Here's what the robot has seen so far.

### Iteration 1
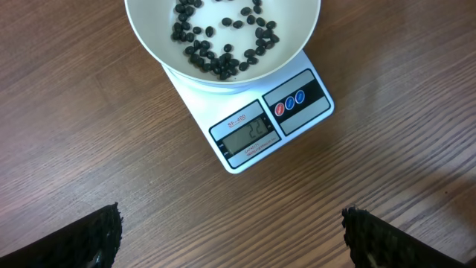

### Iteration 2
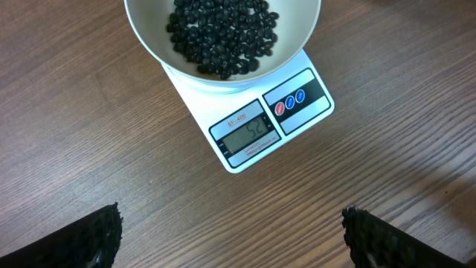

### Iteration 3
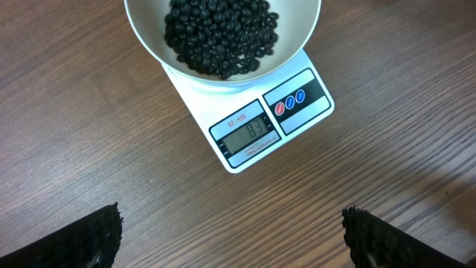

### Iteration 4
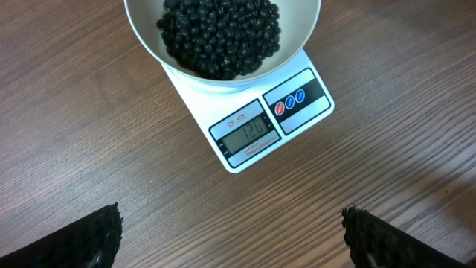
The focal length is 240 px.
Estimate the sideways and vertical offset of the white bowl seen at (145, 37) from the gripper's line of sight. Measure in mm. left 80 and up 56
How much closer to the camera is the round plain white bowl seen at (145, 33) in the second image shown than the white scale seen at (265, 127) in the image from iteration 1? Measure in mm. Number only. 71
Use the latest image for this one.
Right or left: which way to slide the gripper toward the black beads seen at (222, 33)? left
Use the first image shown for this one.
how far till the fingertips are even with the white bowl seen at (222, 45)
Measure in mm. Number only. 211
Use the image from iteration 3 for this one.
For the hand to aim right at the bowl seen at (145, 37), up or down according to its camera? up
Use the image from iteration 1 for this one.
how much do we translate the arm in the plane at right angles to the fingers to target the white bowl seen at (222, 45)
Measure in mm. left 17 and up 44
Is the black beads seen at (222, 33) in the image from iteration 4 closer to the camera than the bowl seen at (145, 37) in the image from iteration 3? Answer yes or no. No.
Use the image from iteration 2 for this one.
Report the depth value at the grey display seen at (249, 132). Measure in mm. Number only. 279
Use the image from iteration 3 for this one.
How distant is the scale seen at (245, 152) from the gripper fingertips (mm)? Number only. 185
